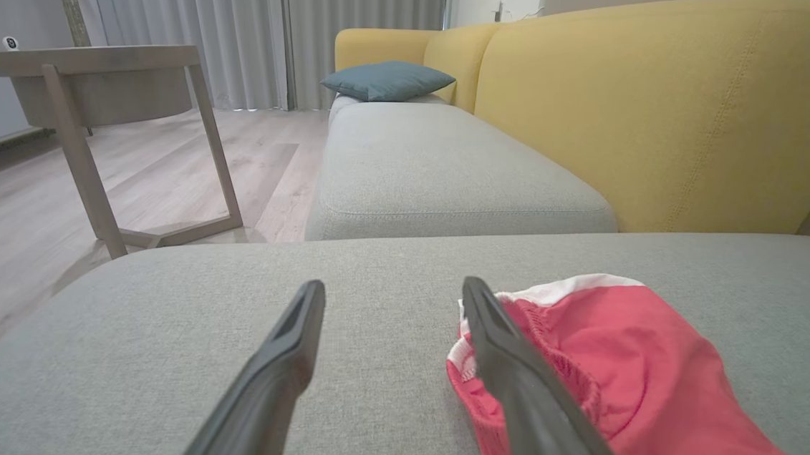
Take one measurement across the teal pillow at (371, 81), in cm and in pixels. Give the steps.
Real span ~ 64.1 cm
Endpoints: (321, 81), (454, 81)
Span in the image = 454 - 321 = 133 px
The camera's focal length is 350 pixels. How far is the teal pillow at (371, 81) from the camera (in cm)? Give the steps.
Distance from the camera = focal length * real span / span in the image = 350 * 64.1 / 133 = 168.7 cm
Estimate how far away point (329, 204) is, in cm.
59.6
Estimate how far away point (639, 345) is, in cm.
19.0
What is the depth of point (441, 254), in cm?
37.8
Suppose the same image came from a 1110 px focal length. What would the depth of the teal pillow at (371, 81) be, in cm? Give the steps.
Distance from the camera = focal length * real span / span in the image = 1110 * 64.1 / 133 = 535.0 cm
